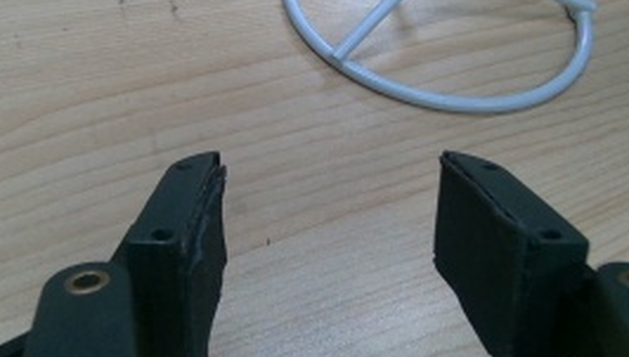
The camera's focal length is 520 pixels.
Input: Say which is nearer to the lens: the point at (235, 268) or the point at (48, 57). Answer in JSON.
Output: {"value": "point at (235, 268)"}
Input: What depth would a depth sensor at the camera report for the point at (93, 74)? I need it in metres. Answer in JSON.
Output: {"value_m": 0.189}
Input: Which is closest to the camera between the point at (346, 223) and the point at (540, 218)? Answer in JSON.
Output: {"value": "point at (540, 218)"}
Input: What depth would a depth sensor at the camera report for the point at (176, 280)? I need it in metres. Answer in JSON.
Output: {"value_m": 0.071}
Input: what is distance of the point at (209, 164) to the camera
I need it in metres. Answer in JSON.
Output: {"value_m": 0.093}
